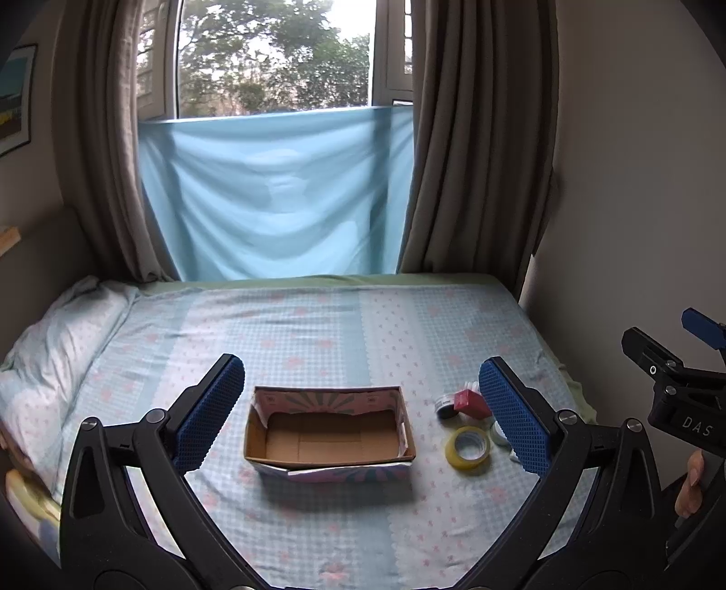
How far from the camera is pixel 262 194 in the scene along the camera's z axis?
1.054 m

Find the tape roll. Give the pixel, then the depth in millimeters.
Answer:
(468, 447), 533 millimeters

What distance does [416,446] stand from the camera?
0.543 metres

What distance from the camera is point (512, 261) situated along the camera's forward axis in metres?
1.105

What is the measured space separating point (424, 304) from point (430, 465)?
0.578 m

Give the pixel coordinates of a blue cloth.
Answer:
(277, 195)

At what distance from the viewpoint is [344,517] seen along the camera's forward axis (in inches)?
15.74

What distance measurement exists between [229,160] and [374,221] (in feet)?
2.168

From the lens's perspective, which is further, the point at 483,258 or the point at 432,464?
the point at 483,258

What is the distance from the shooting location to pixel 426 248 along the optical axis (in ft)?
3.613

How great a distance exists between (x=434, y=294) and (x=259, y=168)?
84.6 centimetres

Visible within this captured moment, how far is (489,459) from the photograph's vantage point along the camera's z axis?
0.502 metres

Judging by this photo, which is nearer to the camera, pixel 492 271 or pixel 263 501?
pixel 263 501

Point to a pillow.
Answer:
[59,345]

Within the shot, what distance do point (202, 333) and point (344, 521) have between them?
660 millimetres

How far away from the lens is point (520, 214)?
988mm

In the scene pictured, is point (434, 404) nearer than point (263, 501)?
No

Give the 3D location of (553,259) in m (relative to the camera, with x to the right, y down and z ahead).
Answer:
(0.794, -0.098, 0.964)

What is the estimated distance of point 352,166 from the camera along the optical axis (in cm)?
104.7

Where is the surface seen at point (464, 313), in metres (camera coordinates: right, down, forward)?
(0.363, 0.107, 0.943)
